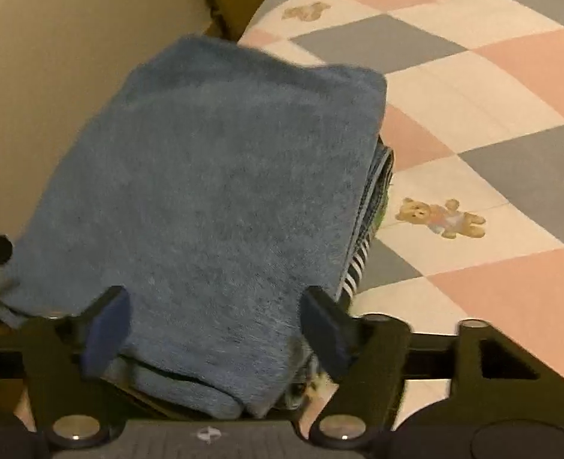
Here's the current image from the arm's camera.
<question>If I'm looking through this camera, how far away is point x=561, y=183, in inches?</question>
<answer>14.2 in</answer>
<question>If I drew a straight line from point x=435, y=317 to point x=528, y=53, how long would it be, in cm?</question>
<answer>32.7 cm</answer>
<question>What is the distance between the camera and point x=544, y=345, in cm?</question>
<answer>28.4 cm</answer>
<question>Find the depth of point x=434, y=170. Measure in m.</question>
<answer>0.406 m</answer>
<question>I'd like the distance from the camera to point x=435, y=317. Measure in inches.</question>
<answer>12.7 in</answer>
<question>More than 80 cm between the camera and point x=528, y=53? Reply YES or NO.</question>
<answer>NO</answer>
